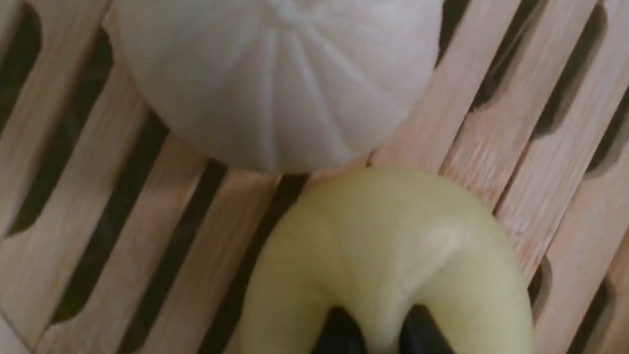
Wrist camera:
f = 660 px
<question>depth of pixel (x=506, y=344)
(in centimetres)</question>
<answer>Looks like 10.9 cm.</answer>
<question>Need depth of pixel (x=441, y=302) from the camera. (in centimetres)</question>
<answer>Pixel (x=441, y=302) sits about 10.8 cm away.</answer>
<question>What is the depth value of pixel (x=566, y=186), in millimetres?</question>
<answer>Maybe 136 mm.</answer>
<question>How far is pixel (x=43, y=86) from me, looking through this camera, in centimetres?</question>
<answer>12.7 cm or so.</answer>
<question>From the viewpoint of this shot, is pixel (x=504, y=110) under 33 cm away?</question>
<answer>Yes</answer>
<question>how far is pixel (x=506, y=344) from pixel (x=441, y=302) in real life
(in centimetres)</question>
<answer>That's roughly 1.4 cm.</answer>
